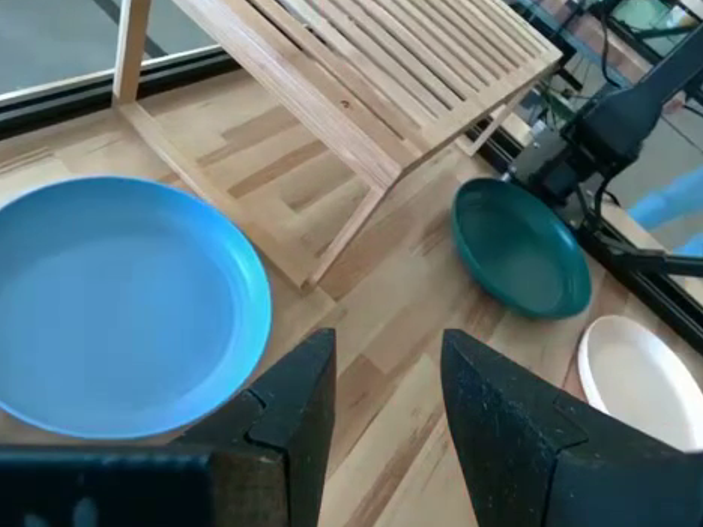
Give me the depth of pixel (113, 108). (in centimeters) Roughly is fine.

around 44 centimeters

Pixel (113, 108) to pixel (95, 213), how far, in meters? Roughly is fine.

around 0.14 meters

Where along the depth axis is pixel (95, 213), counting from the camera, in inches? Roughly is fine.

around 14 inches

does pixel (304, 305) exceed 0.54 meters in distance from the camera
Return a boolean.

false

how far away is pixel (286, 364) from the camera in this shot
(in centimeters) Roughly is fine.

around 8 centimeters

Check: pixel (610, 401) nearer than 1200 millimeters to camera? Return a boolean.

true

